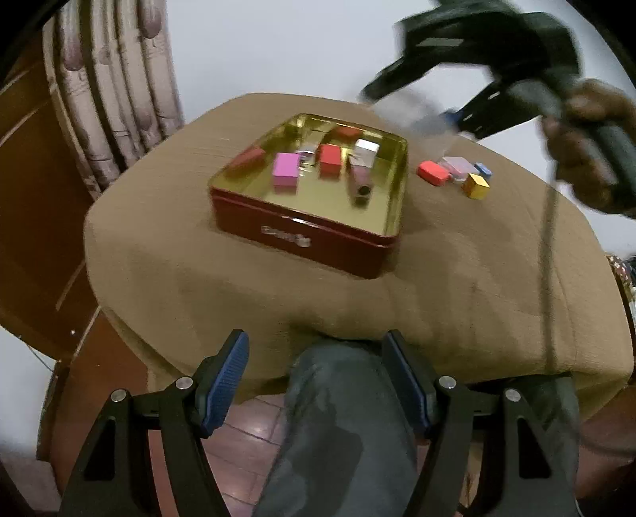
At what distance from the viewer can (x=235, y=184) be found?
9.35 inches

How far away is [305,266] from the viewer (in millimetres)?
206

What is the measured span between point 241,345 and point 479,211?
1.135 ft

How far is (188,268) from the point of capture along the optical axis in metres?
0.202

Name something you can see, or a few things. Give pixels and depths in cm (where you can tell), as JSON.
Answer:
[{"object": "small blue tin", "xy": [484, 169], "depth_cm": 33.3}, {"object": "curtain", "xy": [119, 87]}, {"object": "red block", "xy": [432, 172], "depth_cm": 30.9}, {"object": "brown table cloth", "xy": [457, 270], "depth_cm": 21.9}, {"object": "yellow cube", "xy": [476, 187], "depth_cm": 29.2}]

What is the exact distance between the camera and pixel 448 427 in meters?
0.050

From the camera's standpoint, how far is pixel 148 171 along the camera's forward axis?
0.292 metres

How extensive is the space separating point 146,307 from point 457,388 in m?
0.315

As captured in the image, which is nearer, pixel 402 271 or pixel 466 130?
pixel 466 130

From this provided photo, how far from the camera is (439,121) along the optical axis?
0.128 meters

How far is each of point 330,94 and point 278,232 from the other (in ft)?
1.746

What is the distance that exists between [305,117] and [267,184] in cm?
14.0

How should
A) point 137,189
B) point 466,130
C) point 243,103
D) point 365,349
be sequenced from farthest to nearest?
point 243,103
point 137,189
point 365,349
point 466,130

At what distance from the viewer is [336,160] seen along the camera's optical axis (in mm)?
293

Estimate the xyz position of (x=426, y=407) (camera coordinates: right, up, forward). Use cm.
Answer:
(3.5, -4.5, 6.2)

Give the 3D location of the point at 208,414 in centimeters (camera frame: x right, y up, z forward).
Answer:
(-3.4, -4.8, 6.2)

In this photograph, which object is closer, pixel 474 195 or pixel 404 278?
pixel 404 278

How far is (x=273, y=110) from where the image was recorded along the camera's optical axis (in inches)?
17.56
